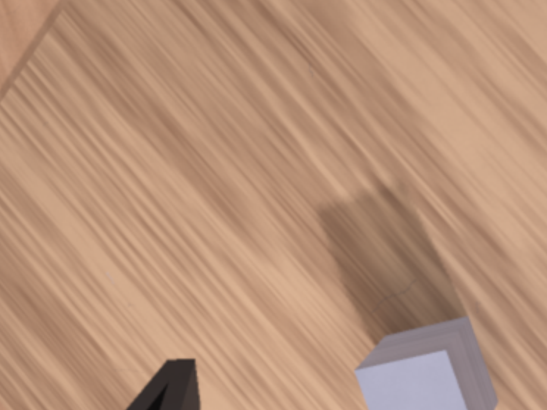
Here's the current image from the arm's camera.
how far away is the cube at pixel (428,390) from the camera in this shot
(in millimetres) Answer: 178 millimetres
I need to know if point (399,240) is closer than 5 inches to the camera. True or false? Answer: False
